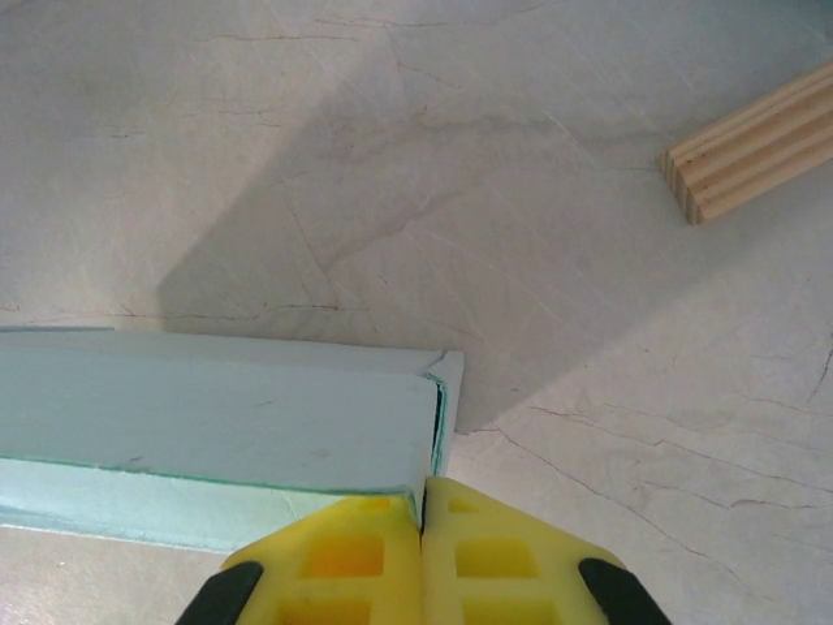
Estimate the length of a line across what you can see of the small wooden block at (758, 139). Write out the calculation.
Real size ≈ 2.8 cm
Edge pixels: (743, 110), (782, 182)
Size in the image = √((782 − 743)² + (182 − 110)²) = 82 px
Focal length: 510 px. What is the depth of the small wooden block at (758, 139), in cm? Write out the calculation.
Distance = focal length × real size / size in the image = 510 × 2.8 / 82 = 17.4 cm
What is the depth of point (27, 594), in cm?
24.5
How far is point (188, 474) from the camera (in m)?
0.083
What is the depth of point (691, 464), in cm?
19.3
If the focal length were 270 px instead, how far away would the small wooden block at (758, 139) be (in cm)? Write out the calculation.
Distance = focal length × real size / size in the image = 270 × 2.8 / 82 = 9.2 cm
